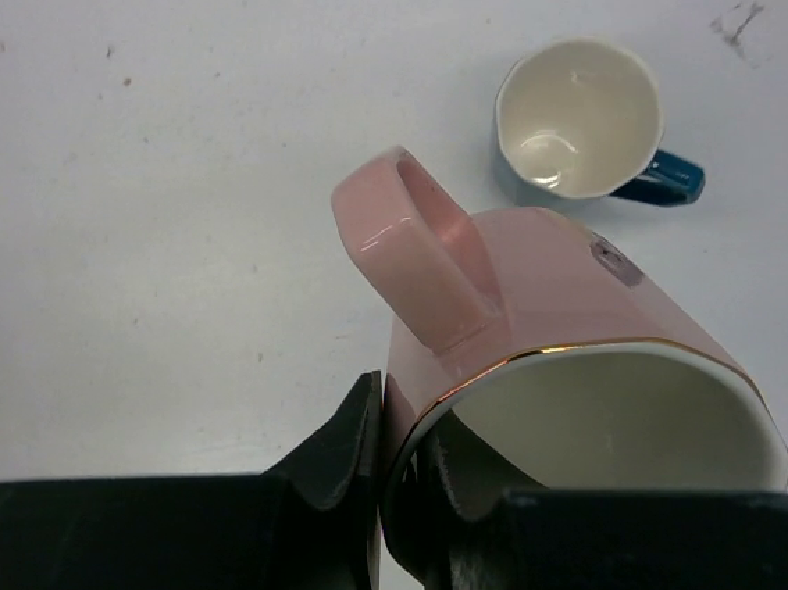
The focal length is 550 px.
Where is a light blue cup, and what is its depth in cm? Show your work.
Position in the image: (609, 102)
Opposite edges: (495, 125), (662, 121)
Span in pixels = √((662 − 495)² + (125 − 121)²) = 167 px
Real span ≈ 8.2 cm
Depth = focal length × real span ÷ span in pixels = 550 × 8.2 ÷ 167 = 27.0 cm
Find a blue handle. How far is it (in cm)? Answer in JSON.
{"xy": [671, 182], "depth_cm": 28.3}
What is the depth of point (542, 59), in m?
0.274
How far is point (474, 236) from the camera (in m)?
0.129
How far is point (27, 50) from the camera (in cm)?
41.4
